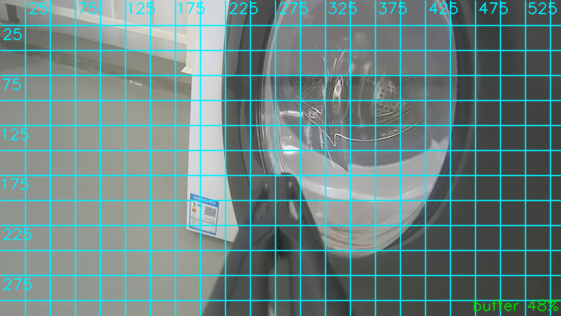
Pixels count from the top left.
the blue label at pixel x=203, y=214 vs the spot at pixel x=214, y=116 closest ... The spot at pixel x=214, y=116.
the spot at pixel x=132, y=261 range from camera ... 57.6 cm.
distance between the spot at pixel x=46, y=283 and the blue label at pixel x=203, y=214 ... 30.9 cm.
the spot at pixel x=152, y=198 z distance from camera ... 71.6 cm.
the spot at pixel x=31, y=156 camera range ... 70.4 cm.
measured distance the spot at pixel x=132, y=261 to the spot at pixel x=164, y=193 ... 20.1 cm.
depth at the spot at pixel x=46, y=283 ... 49.4 cm.
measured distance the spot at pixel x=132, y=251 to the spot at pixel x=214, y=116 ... 33.4 cm.
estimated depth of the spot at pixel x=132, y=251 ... 59.3 cm.
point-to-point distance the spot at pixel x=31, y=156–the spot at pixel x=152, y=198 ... 33.0 cm.
